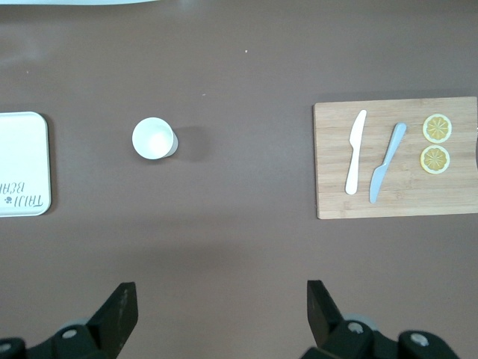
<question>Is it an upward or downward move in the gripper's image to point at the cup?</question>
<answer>Up.</answer>
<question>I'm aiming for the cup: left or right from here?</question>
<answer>Left.</answer>
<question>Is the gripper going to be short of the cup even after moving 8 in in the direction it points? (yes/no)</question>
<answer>Yes.</answer>
